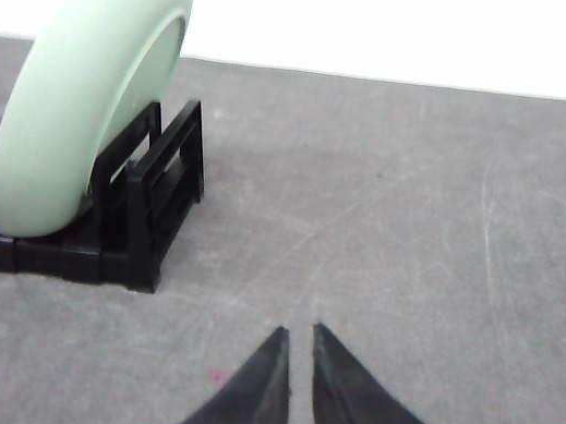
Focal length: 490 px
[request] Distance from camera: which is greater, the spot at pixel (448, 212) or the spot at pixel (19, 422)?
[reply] the spot at pixel (448, 212)
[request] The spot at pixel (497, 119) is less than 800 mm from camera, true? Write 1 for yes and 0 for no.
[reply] 1
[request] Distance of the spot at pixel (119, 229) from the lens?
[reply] roughly 297 mm
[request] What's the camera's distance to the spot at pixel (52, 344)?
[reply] roughly 259 mm
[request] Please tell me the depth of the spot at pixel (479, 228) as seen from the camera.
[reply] roughly 381 mm
